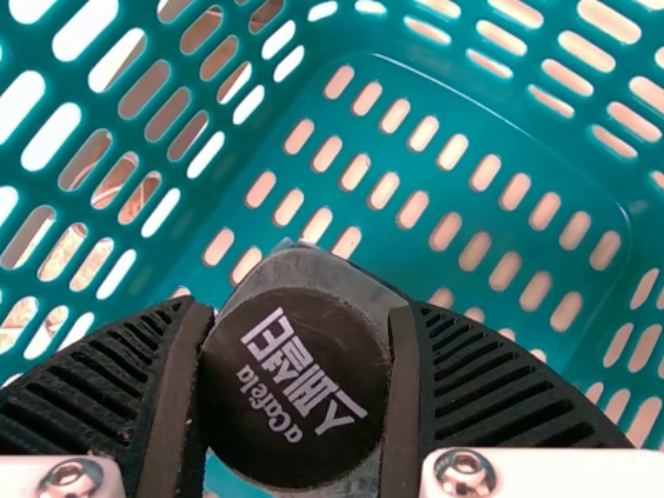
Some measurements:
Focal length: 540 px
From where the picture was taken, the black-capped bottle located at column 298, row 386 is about 0.102 metres away.
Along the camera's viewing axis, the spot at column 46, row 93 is 0.165 metres out.
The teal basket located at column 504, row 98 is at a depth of 0.267 metres.
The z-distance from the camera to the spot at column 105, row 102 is 0.186 metres.
